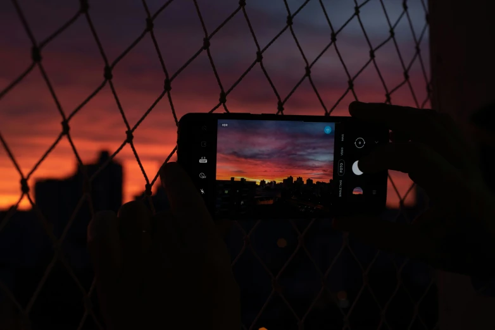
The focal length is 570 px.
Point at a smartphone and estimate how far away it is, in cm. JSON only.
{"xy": [281, 165], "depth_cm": 43.7}
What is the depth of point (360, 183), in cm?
44.3
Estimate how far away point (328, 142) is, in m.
0.444
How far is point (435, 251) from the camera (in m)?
0.404
